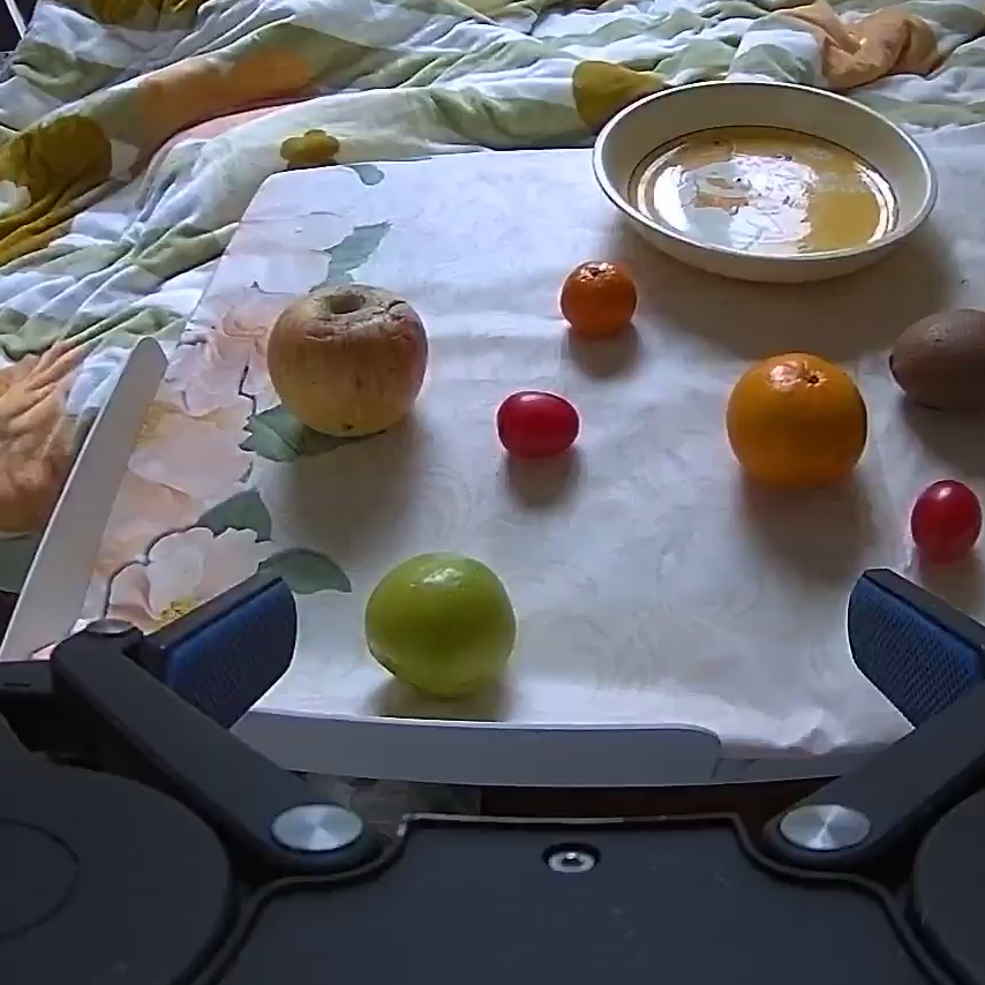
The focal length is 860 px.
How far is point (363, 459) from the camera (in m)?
0.374
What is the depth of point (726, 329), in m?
0.417
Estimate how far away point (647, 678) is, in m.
0.293
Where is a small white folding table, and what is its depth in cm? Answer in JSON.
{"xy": [87, 490], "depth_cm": 33.5}
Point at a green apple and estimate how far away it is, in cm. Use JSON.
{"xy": [440, 624], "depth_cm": 27.0}
